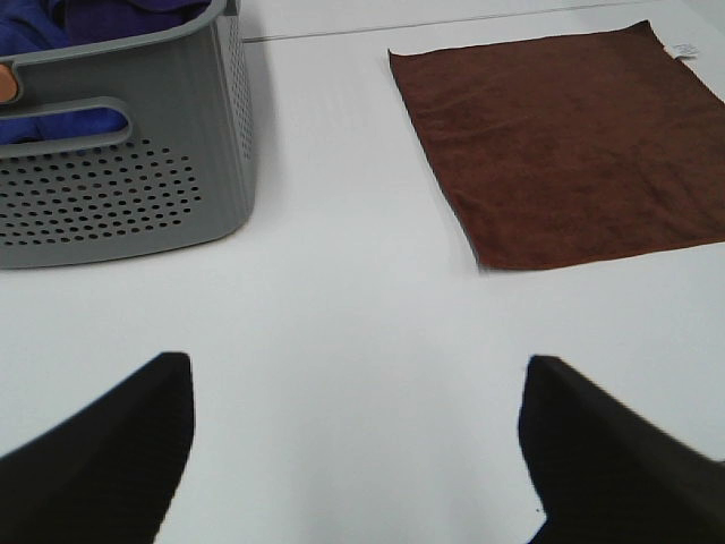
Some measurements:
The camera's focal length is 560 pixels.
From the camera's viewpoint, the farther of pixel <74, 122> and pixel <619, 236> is pixel <619, 236>.
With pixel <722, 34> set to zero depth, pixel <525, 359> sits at -29 centimetres.
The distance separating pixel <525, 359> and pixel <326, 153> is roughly 27 centimetres.
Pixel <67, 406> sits 38 centimetres from the camera.
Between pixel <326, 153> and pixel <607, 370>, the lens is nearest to pixel <607, 370>.
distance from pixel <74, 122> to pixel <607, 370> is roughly 40 centimetres
